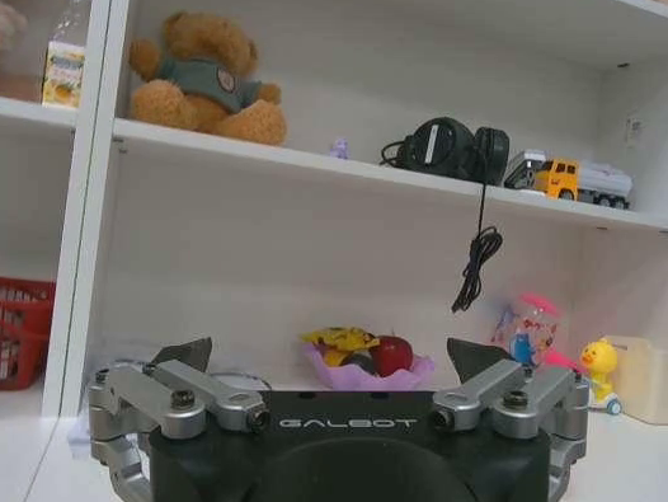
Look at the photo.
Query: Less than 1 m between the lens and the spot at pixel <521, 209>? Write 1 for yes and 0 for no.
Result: 1
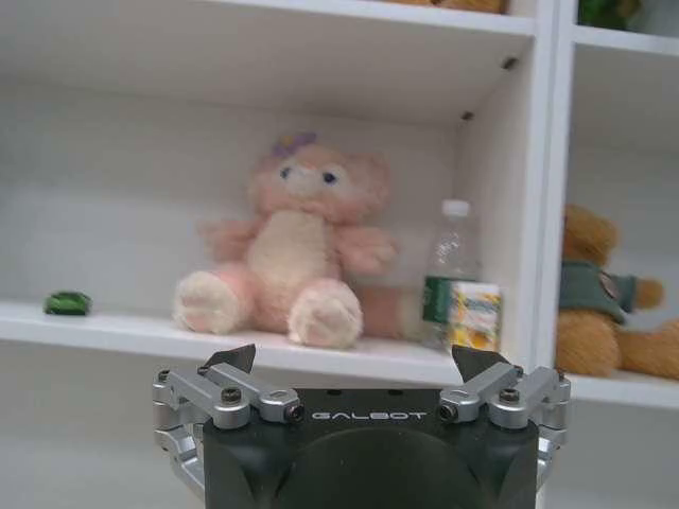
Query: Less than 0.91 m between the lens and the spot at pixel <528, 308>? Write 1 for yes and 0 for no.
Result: 1
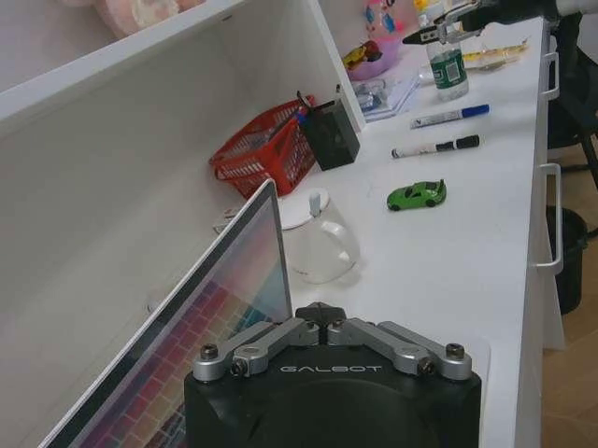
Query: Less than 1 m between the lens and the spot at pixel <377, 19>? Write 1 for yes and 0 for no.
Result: 0
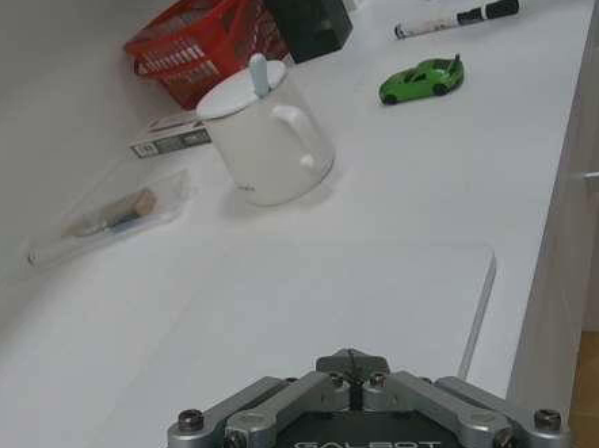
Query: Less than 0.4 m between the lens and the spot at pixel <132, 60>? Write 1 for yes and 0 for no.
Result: 0
